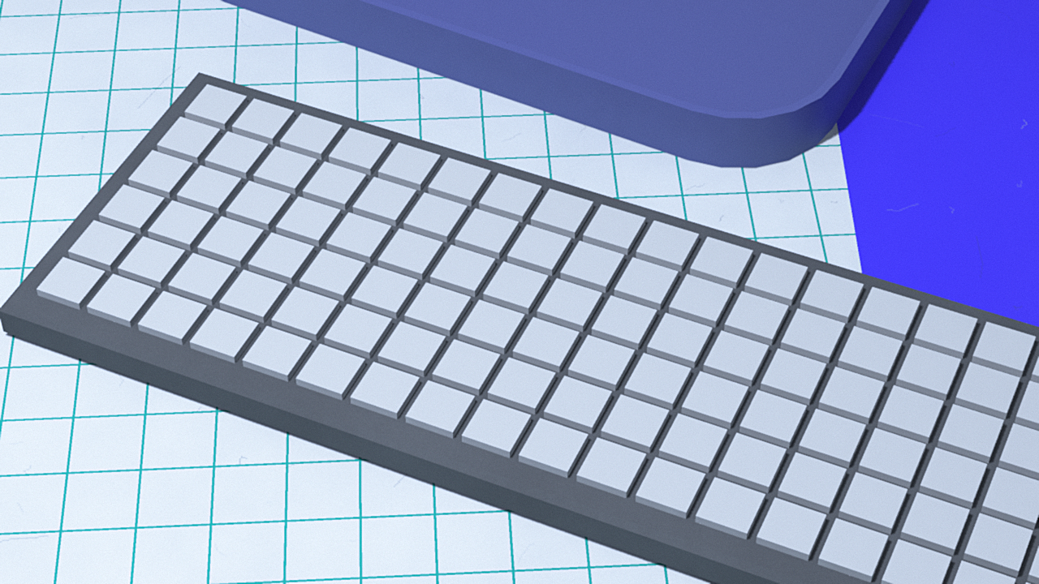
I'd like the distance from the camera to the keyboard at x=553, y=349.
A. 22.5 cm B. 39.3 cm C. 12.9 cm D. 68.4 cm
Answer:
D
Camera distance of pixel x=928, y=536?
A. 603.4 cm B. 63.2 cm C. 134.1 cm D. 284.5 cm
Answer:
B
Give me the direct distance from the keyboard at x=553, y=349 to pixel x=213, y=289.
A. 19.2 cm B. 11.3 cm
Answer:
B
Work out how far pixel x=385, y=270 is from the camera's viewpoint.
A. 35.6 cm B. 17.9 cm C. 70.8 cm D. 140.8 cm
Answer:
C
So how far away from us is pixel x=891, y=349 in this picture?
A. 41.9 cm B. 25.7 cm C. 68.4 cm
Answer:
C
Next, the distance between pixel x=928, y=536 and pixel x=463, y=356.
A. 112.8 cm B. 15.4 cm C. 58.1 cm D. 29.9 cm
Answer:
B
